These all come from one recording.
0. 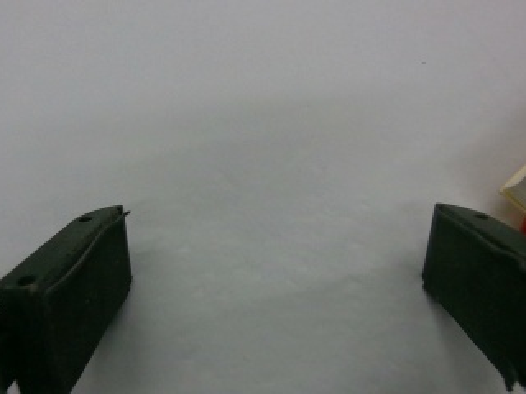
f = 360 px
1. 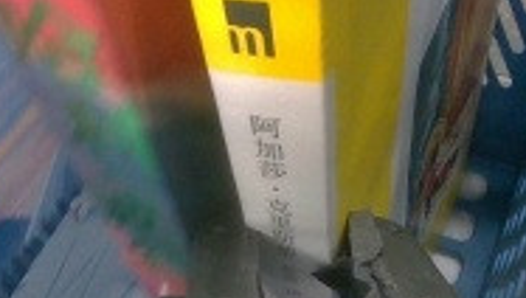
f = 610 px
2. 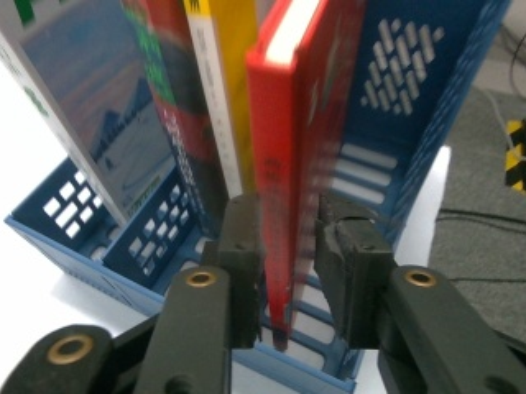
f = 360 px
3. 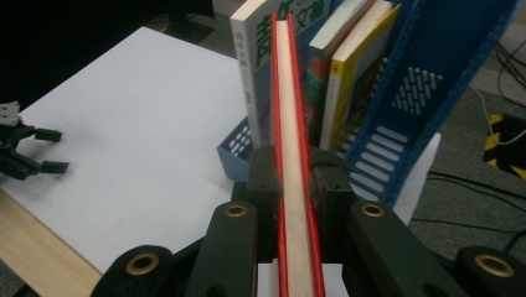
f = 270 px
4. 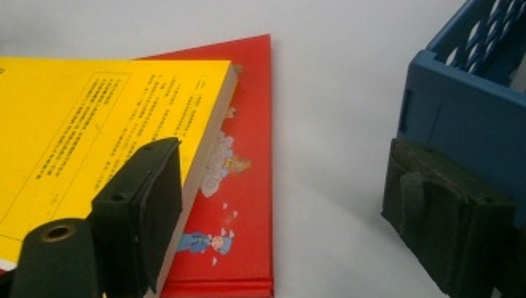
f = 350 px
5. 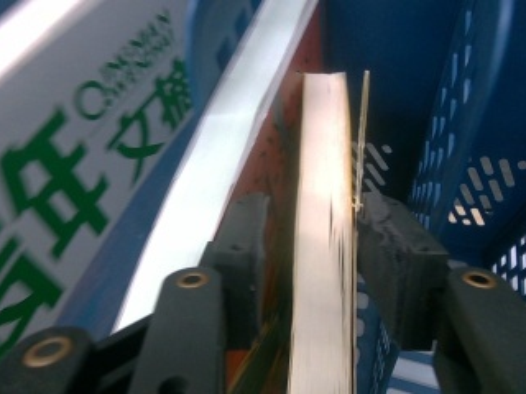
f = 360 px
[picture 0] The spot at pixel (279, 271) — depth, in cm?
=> about 10.2cm
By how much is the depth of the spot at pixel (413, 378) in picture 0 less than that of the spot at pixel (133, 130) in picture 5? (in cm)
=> 7.5cm
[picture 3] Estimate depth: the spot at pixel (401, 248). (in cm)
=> about 5.6cm
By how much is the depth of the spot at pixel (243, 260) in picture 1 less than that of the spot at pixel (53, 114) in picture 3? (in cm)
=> 49.4cm
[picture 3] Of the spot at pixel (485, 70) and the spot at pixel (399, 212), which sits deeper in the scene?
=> the spot at pixel (485, 70)
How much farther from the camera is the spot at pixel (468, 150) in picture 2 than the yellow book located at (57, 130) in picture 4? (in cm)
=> 102.3cm
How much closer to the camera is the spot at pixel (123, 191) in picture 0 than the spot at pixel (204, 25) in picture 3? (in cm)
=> 173.8cm
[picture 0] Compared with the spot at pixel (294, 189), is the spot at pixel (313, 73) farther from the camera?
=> yes
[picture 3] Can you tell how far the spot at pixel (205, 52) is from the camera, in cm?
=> about 68.0cm
